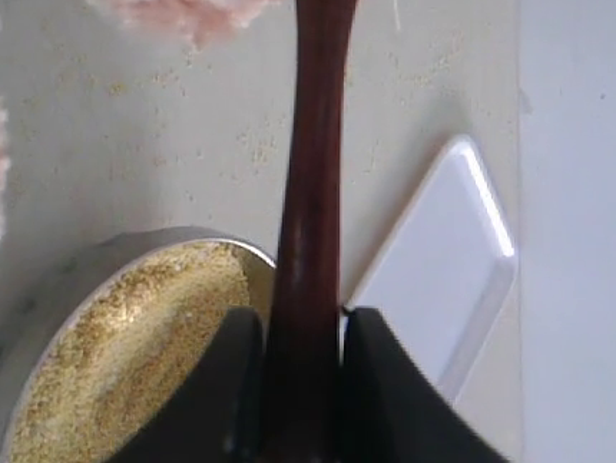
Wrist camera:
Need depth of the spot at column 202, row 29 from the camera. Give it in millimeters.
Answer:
The camera is 195 mm from the spot at column 202, row 29.
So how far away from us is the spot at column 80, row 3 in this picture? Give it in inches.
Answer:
The spot at column 80, row 3 sits about 10.5 in away.
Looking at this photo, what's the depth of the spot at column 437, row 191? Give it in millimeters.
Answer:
It's 505 mm away.
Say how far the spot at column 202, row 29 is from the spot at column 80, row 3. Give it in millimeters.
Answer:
Just about 97 mm.
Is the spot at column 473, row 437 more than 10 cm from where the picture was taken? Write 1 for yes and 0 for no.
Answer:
0
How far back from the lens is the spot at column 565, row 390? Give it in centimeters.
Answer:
That's 69.0 cm.
